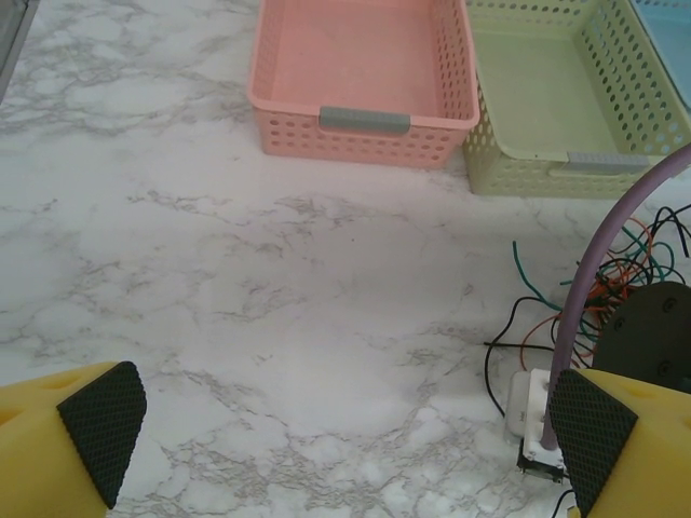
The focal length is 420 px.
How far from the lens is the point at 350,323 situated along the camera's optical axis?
0.371m

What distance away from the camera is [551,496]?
328 millimetres

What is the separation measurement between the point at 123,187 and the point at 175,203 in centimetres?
5.4

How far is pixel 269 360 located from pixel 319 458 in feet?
0.279

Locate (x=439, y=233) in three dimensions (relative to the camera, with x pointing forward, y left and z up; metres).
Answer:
(0.420, -0.096, 0.024)

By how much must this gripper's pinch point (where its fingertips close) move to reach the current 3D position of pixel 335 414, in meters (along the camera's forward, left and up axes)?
(0.242, 0.008, -0.096)

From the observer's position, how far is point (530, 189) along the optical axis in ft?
1.423

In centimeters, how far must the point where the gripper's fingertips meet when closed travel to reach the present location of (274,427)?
26.0

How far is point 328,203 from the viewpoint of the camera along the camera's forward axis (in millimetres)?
421

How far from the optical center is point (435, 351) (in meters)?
0.368

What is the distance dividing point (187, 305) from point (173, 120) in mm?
211

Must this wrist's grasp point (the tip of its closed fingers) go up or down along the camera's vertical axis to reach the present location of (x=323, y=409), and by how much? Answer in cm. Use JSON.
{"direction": "down", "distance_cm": 9.2}

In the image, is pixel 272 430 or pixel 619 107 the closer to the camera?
pixel 272 430

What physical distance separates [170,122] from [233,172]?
0.309 feet

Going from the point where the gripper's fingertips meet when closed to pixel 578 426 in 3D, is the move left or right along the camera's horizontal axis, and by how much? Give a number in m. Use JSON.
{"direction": "right", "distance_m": 0.047}

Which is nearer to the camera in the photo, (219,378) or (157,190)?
(219,378)

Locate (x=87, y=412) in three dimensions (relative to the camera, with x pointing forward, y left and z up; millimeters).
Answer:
(77, 47, -29)

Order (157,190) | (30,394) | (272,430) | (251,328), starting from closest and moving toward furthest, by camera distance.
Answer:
(30,394)
(272,430)
(251,328)
(157,190)

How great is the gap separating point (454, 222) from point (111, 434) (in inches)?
15.15

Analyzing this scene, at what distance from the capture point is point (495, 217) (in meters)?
0.436

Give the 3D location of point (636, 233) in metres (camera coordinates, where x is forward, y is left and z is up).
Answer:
(0.446, -0.314, 0.026)

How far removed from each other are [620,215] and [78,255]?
0.404m

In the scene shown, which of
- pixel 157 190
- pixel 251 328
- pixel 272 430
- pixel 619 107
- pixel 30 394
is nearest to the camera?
pixel 30 394

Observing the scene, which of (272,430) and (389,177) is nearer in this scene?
(272,430)

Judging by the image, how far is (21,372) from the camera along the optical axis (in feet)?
1.064

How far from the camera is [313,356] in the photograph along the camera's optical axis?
0.355 metres

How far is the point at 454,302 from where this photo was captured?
39.0 centimetres
